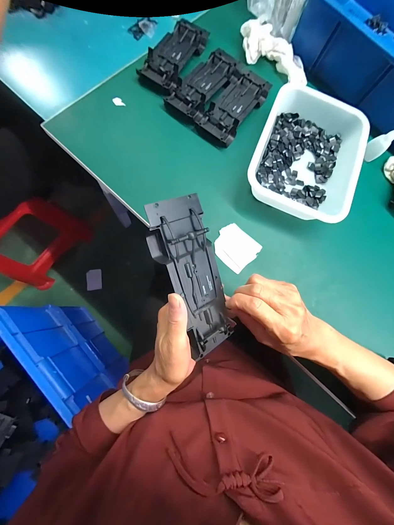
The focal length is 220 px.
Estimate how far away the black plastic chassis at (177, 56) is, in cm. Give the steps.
Edges: (194, 24), (151, 83)
Actual span: about 15.2 cm
Span in the image = sqrt((194 - 151)^2 + (83 - 24)^2) = 73 px
Distance = focal length * actual span / span in the image = 220 * 15.2 / 73 = 45.8 cm
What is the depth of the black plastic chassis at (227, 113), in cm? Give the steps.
Edges: (257, 75), (207, 136)
Actual span: about 16.2 cm
Span in the image = sqrt((257 - 207)^2 + (136 - 75)^2) = 79 px
Distance = focal length * actual span / span in the image = 220 * 16.2 / 79 = 45.1 cm
